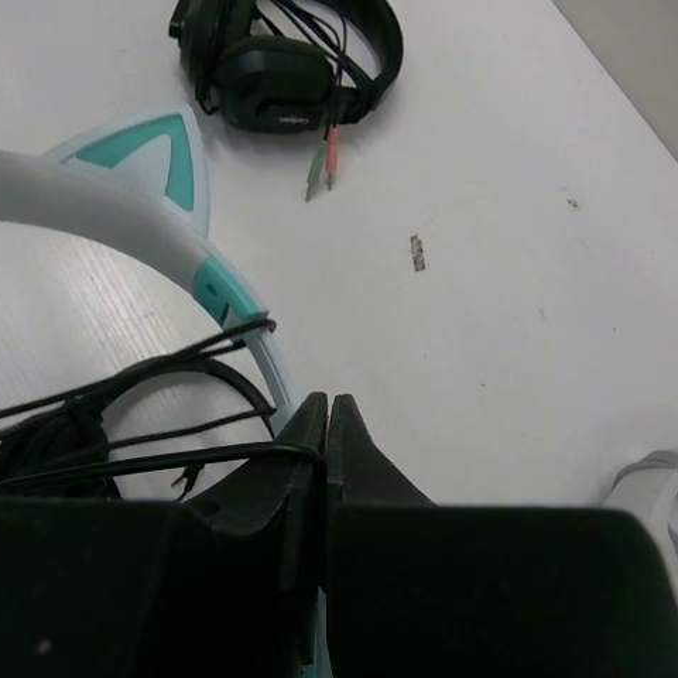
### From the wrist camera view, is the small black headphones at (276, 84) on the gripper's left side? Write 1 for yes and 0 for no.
1

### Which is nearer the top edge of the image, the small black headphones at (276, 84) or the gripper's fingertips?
the small black headphones at (276, 84)

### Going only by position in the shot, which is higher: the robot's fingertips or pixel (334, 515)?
the robot's fingertips

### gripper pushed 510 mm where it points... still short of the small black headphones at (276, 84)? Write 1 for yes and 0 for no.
0

